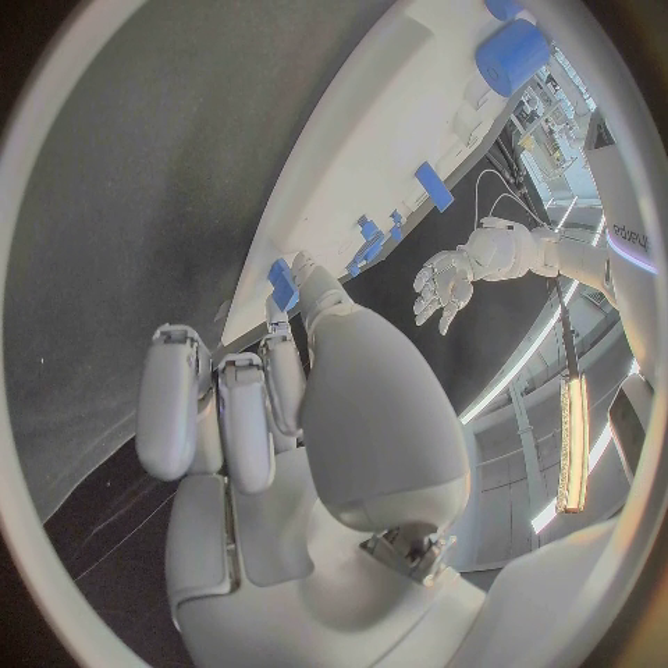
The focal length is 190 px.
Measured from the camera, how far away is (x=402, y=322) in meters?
1.025

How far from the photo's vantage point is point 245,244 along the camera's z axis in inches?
3.65

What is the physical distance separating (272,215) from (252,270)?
3.8cm

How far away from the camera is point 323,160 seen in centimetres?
6.5

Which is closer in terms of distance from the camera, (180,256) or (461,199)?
(180,256)

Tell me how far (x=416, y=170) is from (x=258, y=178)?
131mm

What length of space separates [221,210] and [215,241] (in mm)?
15

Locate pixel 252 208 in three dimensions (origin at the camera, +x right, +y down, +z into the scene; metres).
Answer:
(-0.035, -0.047, 0.076)

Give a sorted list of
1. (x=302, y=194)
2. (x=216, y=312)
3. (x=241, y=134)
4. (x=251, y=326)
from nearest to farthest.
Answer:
(x=241, y=134) → (x=302, y=194) → (x=216, y=312) → (x=251, y=326)

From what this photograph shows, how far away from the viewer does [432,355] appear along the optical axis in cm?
105.5

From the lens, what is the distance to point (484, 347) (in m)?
0.981

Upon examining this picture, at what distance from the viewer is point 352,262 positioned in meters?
0.291

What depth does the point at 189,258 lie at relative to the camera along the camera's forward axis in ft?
0.221

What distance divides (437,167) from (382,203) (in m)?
0.134

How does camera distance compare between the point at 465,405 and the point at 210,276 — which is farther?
the point at 465,405

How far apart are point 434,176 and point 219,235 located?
157mm

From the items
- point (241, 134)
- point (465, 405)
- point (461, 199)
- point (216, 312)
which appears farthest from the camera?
point (465, 405)

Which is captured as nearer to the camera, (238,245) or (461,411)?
(238,245)

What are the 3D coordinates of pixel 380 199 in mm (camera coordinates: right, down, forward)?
(45, -92, 141)

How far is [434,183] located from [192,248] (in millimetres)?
169

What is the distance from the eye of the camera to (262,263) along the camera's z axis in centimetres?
11.3

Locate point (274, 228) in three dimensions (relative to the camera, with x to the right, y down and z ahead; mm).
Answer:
(-28, -43, 89)

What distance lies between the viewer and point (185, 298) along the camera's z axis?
8.4 centimetres
